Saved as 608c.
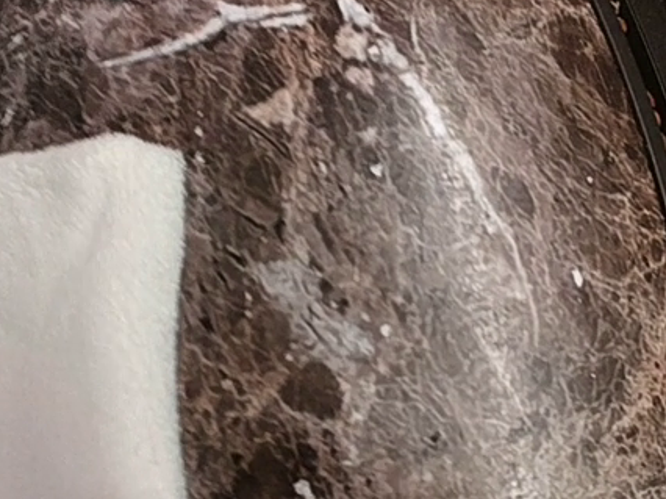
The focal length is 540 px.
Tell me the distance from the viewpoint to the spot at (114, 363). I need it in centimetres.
13.9 cm
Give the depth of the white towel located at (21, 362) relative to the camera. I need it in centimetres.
13.3 cm
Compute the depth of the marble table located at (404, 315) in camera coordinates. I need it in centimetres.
15.1 cm
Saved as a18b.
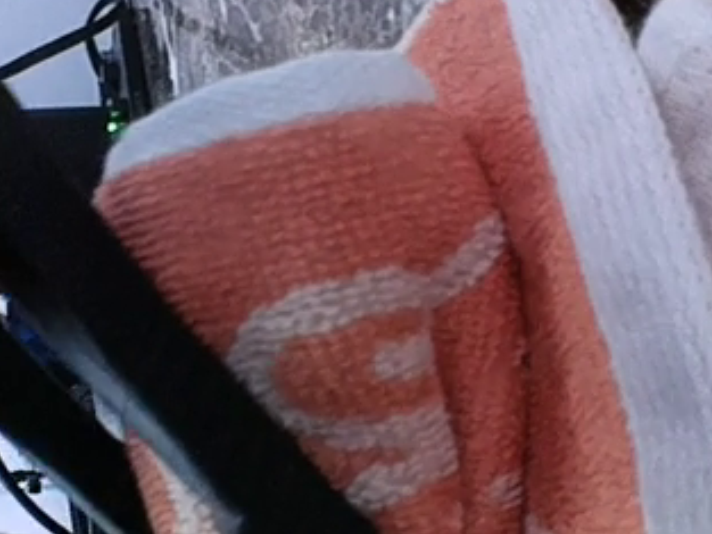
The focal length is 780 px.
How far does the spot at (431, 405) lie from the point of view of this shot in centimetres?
7.4 cm
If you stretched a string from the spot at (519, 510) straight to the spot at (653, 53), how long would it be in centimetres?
4.8 cm
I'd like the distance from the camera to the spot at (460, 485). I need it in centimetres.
7.5 cm
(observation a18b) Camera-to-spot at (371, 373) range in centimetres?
7.2 cm
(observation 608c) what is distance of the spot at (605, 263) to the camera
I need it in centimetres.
15.8 cm
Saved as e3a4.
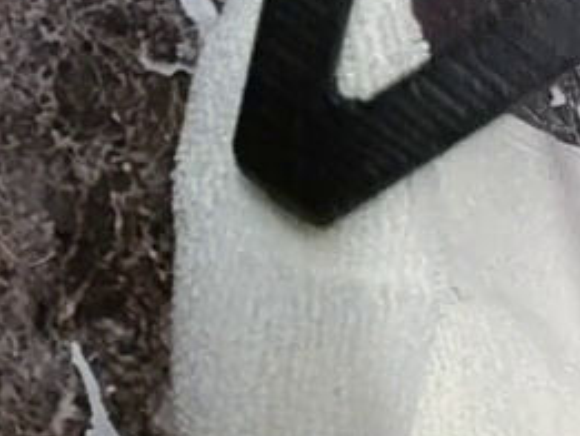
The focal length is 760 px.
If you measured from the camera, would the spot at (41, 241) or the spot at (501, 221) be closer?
the spot at (41, 241)
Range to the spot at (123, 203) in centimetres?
11.1 cm
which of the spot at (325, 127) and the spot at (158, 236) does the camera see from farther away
the spot at (158, 236)
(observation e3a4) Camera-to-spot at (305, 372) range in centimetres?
9.3 cm
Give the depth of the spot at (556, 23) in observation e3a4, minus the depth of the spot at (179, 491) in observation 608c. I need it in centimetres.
-6.1 cm
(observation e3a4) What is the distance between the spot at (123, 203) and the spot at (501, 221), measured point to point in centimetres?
7.7 cm
